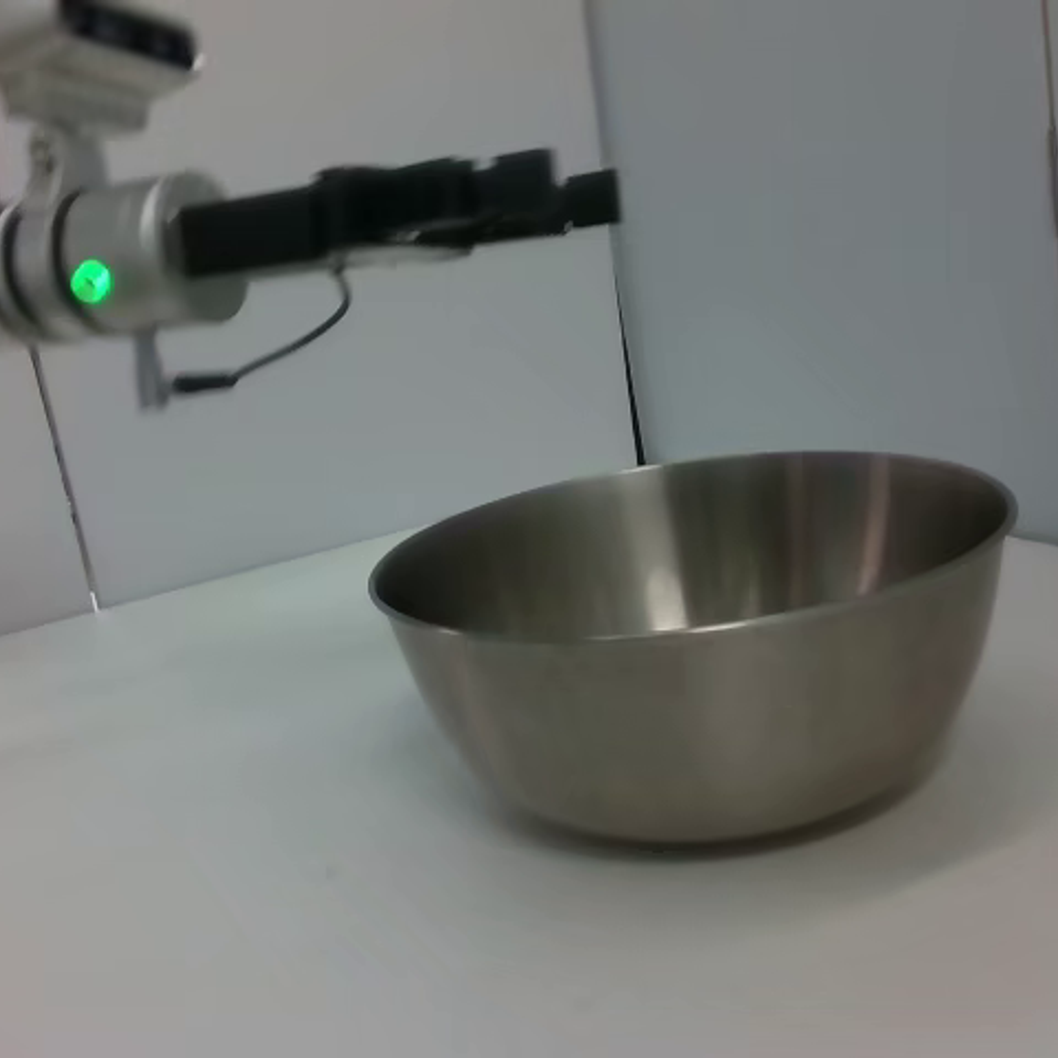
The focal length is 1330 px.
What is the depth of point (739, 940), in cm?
40.0
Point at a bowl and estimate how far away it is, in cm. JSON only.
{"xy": [706, 638], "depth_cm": 38.9}
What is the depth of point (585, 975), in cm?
39.4
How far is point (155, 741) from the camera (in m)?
0.636
